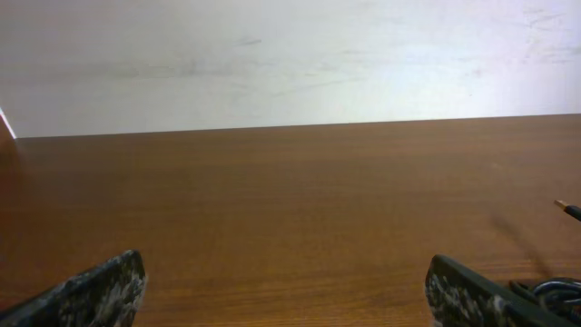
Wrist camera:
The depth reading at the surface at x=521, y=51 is 0.568 m.
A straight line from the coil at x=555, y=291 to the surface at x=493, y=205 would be 0.137 m long.
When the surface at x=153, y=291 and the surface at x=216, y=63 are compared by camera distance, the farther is the surface at x=216, y=63.
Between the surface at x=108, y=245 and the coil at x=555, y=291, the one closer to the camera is the coil at x=555, y=291.
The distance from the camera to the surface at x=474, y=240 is 0.333 m.
